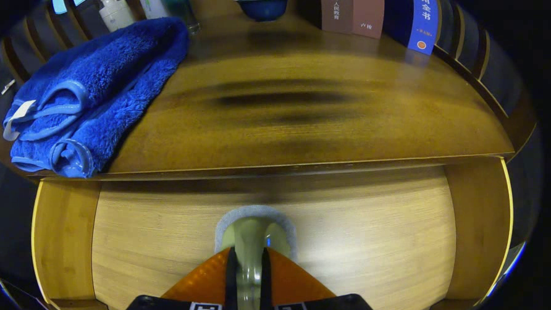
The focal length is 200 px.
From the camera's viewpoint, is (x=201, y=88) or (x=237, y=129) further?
(x=201, y=88)

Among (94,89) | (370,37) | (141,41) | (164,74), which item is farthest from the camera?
(370,37)

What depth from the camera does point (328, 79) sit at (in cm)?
12.8

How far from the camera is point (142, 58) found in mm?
111

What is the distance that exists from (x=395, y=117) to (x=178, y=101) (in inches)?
5.58

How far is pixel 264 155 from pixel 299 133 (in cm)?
2.3

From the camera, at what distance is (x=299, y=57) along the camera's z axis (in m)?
0.148

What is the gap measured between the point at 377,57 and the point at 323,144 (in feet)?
0.451

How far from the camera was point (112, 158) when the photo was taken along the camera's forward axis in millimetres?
99

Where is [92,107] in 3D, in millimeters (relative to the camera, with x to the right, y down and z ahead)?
(-106, -36, 80)

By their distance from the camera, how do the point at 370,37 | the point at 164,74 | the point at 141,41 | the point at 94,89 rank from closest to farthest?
the point at 94,89 < the point at 141,41 < the point at 164,74 < the point at 370,37

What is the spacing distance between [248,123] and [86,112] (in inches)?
3.97

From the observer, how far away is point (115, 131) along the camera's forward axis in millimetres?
95

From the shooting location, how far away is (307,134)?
0.101 meters

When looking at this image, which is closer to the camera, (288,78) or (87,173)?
(87,173)

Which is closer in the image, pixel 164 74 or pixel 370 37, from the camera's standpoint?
pixel 164 74

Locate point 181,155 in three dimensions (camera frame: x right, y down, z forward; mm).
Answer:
(-48, 0, 97)

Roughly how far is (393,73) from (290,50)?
92 millimetres

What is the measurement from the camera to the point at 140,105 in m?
0.113

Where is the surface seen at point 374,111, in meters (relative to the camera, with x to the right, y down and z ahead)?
(0.060, -0.031, 0.110)

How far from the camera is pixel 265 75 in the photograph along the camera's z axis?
0.437 ft

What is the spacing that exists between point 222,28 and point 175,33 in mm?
94

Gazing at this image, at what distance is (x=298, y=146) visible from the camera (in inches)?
3.85
